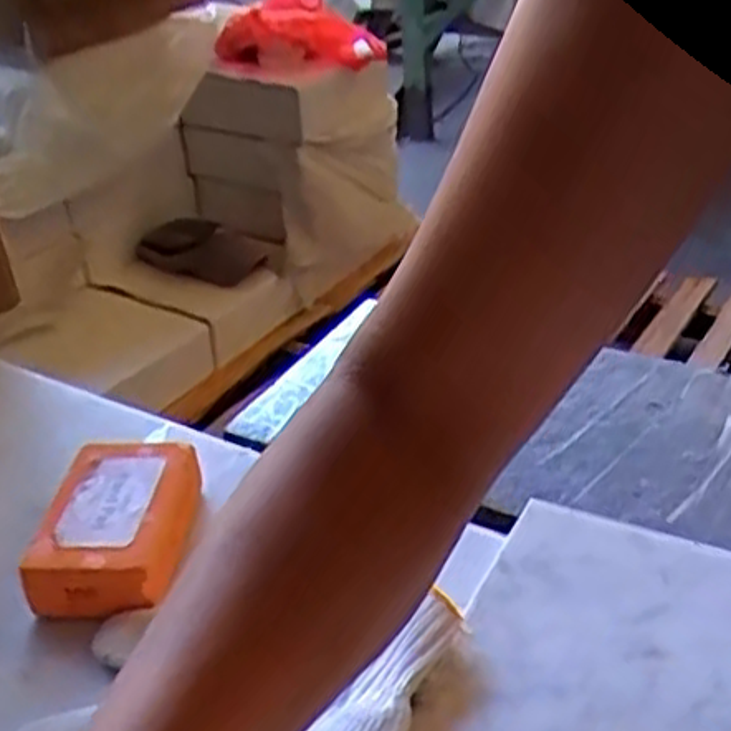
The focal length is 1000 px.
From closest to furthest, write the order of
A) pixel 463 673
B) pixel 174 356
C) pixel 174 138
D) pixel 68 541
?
pixel 463 673
pixel 68 541
pixel 174 356
pixel 174 138

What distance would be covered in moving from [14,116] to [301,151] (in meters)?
0.468

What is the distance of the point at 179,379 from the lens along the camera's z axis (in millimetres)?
1639

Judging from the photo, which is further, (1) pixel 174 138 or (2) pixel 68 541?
(1) pixel 174 138

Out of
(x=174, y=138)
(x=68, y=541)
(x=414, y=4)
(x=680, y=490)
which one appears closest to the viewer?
(x=68, y=541)

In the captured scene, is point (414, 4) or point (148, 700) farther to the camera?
point (414, 4)

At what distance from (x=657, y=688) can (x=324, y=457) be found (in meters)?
0.171

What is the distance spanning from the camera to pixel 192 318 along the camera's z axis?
1.657 m

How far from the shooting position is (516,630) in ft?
1.335

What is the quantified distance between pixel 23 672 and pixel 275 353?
134.4 cm

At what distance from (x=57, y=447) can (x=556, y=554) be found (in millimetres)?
278

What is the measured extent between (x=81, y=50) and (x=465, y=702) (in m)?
1.489

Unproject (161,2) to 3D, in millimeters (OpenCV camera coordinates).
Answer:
(-320, -568, 1589)

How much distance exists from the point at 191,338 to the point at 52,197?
311 millimetres

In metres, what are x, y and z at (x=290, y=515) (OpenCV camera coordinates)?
(-0.022, 0.044, 0.293)

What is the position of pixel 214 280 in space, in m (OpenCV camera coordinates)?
(-0.257, -0.144, 1.710)

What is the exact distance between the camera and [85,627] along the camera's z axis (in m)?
0.441

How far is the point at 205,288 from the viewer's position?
66.89 inches

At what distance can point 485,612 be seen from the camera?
1.354 feet

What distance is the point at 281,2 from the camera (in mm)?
1755

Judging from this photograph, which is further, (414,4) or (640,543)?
(414,4)

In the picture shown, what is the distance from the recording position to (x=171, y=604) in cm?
29.0

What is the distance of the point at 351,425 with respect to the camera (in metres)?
0.308
